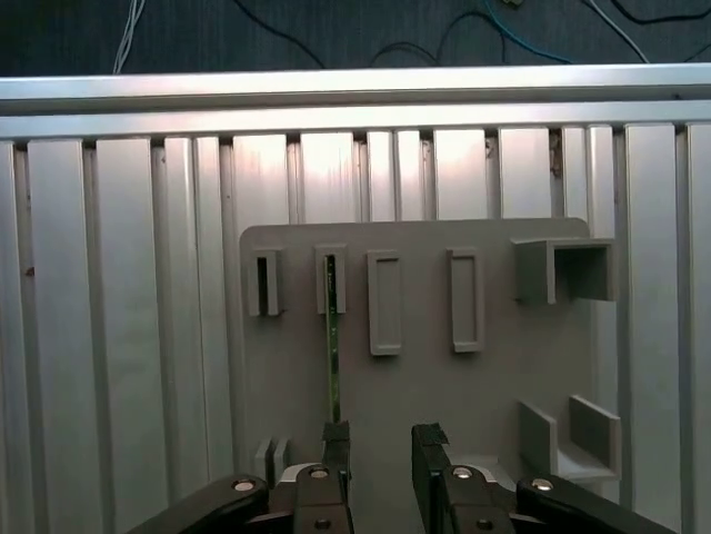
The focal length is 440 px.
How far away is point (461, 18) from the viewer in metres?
1.087

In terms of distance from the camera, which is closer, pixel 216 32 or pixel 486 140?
pixel 486 140

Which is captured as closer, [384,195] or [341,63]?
[384,195]

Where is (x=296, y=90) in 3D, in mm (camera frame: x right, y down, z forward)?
(-34, -107, 258)

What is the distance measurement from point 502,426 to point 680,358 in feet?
0.401

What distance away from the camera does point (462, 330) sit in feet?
0.820

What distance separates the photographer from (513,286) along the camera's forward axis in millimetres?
259

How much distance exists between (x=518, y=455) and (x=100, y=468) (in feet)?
0.816

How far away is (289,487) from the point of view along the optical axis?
0.365 feet

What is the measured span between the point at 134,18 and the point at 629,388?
126.1cm

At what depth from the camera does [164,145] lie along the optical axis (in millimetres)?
262

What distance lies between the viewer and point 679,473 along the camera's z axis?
0.273 m

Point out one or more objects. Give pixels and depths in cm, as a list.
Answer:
- holder (500, 383): 26.0 cm

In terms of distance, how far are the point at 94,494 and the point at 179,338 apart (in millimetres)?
106

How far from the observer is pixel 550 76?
0.869 ft

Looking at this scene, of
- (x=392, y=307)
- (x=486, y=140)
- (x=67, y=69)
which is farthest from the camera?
(x=67, y=69)

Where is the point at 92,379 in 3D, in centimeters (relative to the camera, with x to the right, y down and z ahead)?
(-15.4, 6.3, 25.8)

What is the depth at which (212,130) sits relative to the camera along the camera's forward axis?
258 mm
